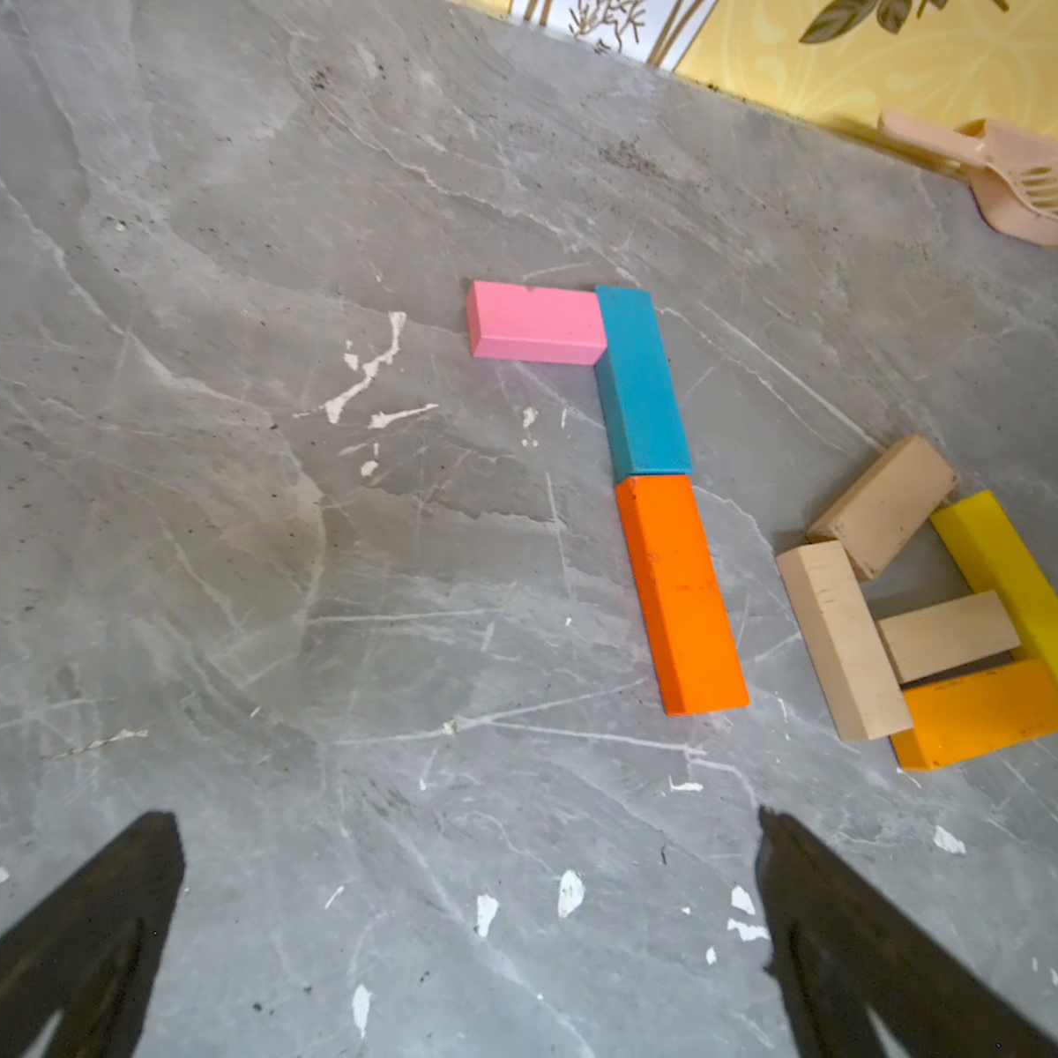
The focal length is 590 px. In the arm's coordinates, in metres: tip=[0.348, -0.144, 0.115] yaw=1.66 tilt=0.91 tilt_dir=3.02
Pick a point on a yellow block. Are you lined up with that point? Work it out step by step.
Yellow block: at (978, 534)
Spot straight below the gripper: (370, 819)
Gap right in the image ≈ 0.284 m
Gap up in the image ≈ 0.112 m
Image right, in the arm's axes = (cos(yaw), sin(yaw)) = (cos(1.66), sin(1.66)) = (-0.089, 0.996)
Image up, in the arm's axes = (-sin(yaw), cos(yaw)) = (-0.996, -0.089)
Move = gap right × image right + gap up × image up = 0.284 × (-0.089, 0.996) + 0.112 × (-0.996, -0.089) = (-0.137, 0.273) m
Target = tip + move = (0.348, -0.144) + (-0.137, 0.273) = (0.211, 0.129) m
Length of the move = √((-0.137)² + 0.273²) = 0.305 m
Lined up (within 0.02 m)? 0.305 ≥ 0.02, so no
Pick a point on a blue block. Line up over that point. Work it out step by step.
Blue block: at (637, 394)
Spot straight below the gripper: (370, 819)
Gap right in the image ≈ 0.106 m
Gap up in the image ≈ 0.157 m
Image right, in the arm's axes = (cos(yaw), sin(yaw)) = (cos(1.66), sin(1.66)) = (-0.089, 0.996)
Image up, in the arm's axes = (-sin(yaw), cos(yaw)) = (-0.996, -0.089)
Move = gap right × image right + gap up × image up = 0.106 × (-0.089, 0.996) + 0.157 × (-0.996, -0.089) = (-0.166, 0.092) m
Target = tip + move = (0.348, -0.144) + (-0.166, 0.092) = (0.182, -0.052) m
Length of the move = √((-0.166)² + 0.092²) = 0.190 m
Already lined up (within 0.02 m)? 0.190 ≥ 0.02, so no
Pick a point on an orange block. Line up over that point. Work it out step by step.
Orange block: at (690, 637)
Spot straight below the gripper: (370, 819)
Gap right in the image ≈ 0.118 m
Gap up in the image ≈ 0.058 m
Image right, in the arm's axes = (cos(yaw), sin(yaw)) = (cos(1.66), sin(1.66)) = (-0.089, 0.996)
Image up, in the arm's axes = (-sin(yaw), cos(yaw)) = (-0.996, -0.089)
Move = gap right × image right + gap up × image up = 0.118 × (-0.089, 0.996) + 0.058 × (-0.996, -0.089) = (-0.068, 0.112) m
Target = tip + move = (0.348, -0.144) + (-0.068, 0.112) = (0.280, -0.032) m
Length of the move = √((-0.068)² + 0.112²) = 0.131 m
Already lined up (within 0.02 m)? 0.131 ≥ 0.02, so no
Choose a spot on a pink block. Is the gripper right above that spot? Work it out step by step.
Pink block: at (543, 324)
Spot straight below the gripper: (370, 819)
Gap right in the image ≈ 0.063 m
Gap up in the image ≈ 0.182 m
Image right, in the arm's axes = (cos(yaw), sin(yaw)) = (cos(1.66), sin(1.66)) = (-0.089, 0.996)
Image up, in the arm's axes = (-sin(yaw), cos(yaw)) = (-0.996, -0.089)
Move = gap right × image right + gap up × image up = 0.063 × (-0.089, 0.996) + 0.182 × (-0.996, -0.089) = (-0.187, 0.047) m
Target = tip + move = (0.348, -0.144) + (-0.187, 0.047) = (0.161, -0.097) m
Length of the move = √((-0.187)² + 0.047²) = 0.193 m
Lined up (within 0.02 m)? 0.193 ≥ 0.02, so no
